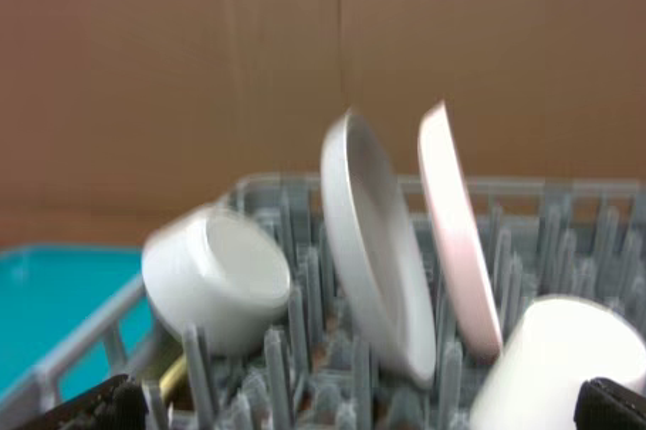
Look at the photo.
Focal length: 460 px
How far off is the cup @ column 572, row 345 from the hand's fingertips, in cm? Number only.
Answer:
14.6
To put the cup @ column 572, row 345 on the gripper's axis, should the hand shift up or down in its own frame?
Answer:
down
